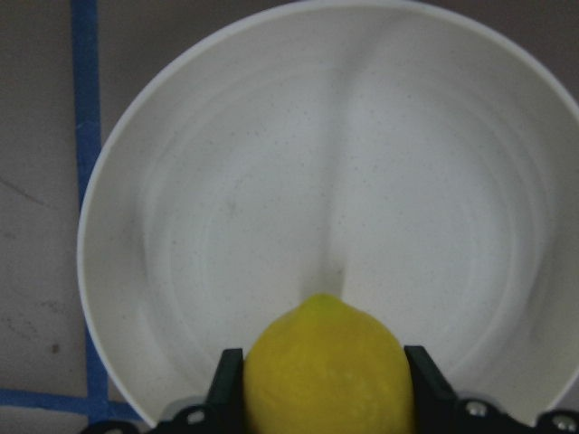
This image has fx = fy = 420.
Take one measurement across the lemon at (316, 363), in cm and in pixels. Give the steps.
Physical size ≈ 5.1 cm
Edges: (244, 363), (407, 363)
Apparent size = 407 - 244 = 163 px
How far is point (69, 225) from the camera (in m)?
0.178
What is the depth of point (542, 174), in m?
0.155
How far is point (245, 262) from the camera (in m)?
0.177
